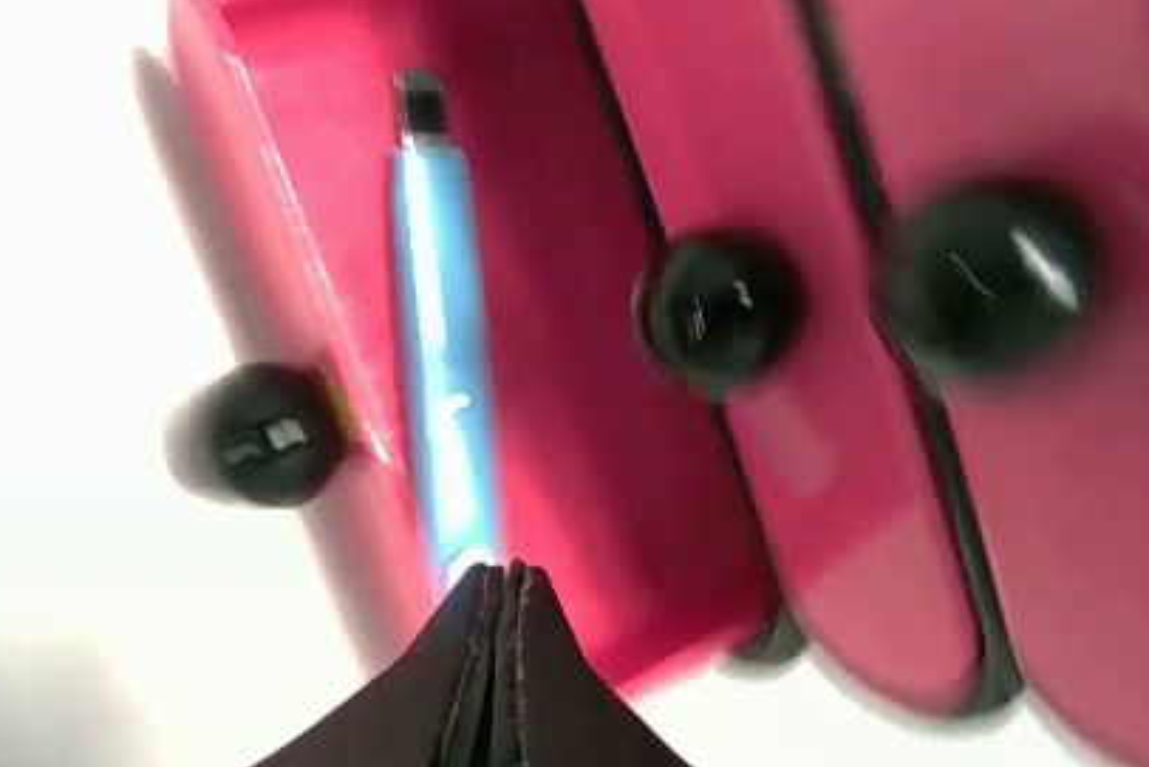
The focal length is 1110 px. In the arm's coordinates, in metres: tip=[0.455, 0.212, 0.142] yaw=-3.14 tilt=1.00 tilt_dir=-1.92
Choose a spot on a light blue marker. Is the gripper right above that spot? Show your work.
Light blue marker: pixel (434, 205)
Going straight down, the gripper lands at: (271, 549)
Offset right in the image ≈ 0.029 m
Offset up in the image ≈ 0.078 m
Image right, in the arm's axes = (cos(yaw), sin(yaw)) = (cos(-3.14), sin(-3.14)) = (-1.000, -0.002)
Image up, in the arm's axes = (-sin(yaw), cos(yaw)) = (0.002, -1.000)
Move = offset right × image right + offset up × image up = 0.029 × (-1.000, -0.002) + 0.078 × (0.002, -1.000) = (-0.029, -0.078) m
New position = tip + move = (0.455, 0.212) + (-0.029, -0.078) = (0.426, 0.134) m
Length of the move = √((-0.029)² + (-0.078)²) = 0.083 m
Lined up (within 0.02 m)? 0.083 ≥ 0.02, so no
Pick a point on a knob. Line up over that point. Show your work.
Knob: pixel (989, 281)
Going straight down, the gripper lands at: (271, 549)
Offset right in the image ≈ 0.051 m
Offset up in the image ≈ 0.041 m
Image right, in the arm's axes = (cos(yaw), sin(yaw)) = (cos(-3.14), sin(-3.14)) = (-1.000, -0.002)
Image up, in the arm's axes = (-sin(yaw), cos(yaw)) = (0.002, -1.000)
Move = offset right × image right + offset up × image up = 0.051 × (-1.000, -0.002) + 0.041 × (0.002, -1.000) = (-0.051, -0.041) m
New position = tip + move = (0.455, 0.212) + (-0.051, -0.041) = (0.404, 0.171) m
Length of the move = √((-0.051)² + (-0.041)²) = 0.065 m
Lined up to begin with (within 0.02 m)? 0.065 ≥ 0.02, so no
